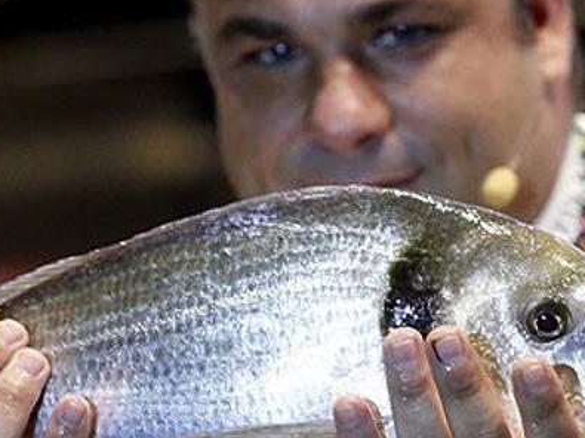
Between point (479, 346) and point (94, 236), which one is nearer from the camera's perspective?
point (479, 346)

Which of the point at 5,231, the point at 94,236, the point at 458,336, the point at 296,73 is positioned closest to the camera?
the point at 458,336

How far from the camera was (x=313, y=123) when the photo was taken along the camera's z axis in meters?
2.04

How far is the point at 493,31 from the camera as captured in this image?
7.21 feet

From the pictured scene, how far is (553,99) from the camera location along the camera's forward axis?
2.32 m

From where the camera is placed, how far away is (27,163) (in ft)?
22.5

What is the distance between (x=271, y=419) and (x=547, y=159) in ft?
2.70

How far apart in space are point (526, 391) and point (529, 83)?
797 mm

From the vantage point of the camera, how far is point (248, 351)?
64.0 inches

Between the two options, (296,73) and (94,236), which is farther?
(94,236)

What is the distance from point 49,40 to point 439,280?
5.58 metres

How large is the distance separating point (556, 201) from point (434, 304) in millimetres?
754

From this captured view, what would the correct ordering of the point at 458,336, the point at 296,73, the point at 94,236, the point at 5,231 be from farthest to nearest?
the point at 5,231 > the point at 94,236 > the point at 296,73 > the point at 458,336

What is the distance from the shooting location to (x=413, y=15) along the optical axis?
6.90ft

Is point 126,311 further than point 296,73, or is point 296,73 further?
point 296,73

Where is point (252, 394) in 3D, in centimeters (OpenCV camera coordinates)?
(-3, 15, 161)

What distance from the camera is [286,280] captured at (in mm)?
1641

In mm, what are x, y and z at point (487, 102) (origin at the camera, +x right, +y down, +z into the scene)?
(232, -138, 2198)

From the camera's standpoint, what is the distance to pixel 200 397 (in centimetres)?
164

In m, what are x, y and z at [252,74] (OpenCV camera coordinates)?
(-0.05, -0.17, 2.16)

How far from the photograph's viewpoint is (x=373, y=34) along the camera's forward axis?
81.9 inches

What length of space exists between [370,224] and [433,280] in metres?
0.08

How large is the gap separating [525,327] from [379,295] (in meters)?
0.13
